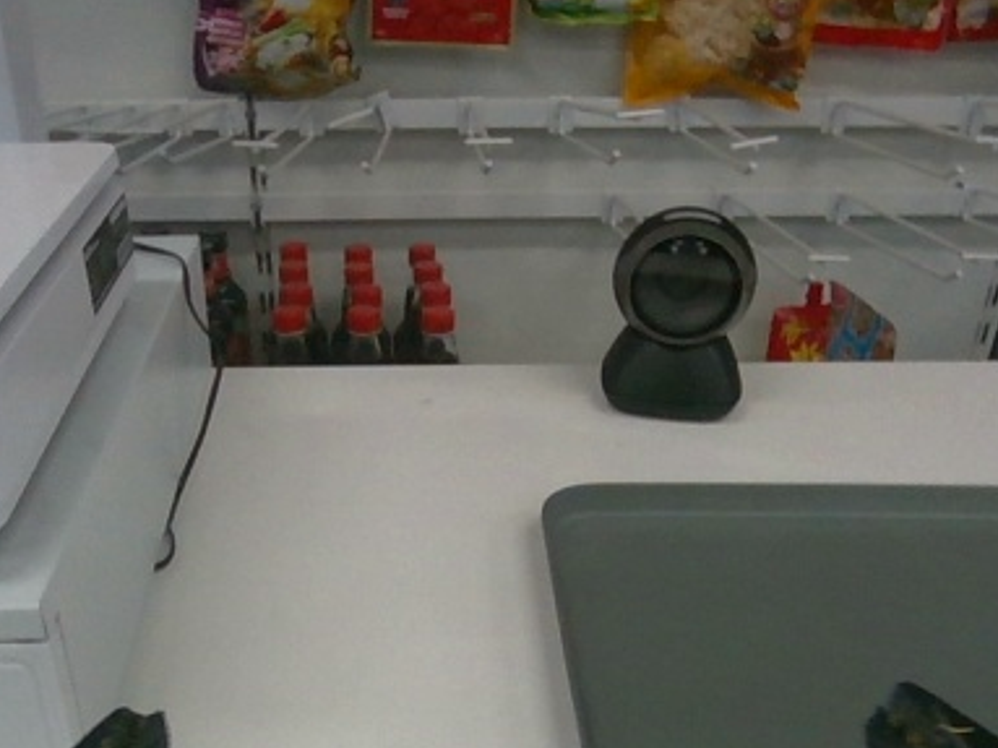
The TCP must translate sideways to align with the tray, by 12 cm to the right.
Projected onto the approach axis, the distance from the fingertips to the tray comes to 28 cm.
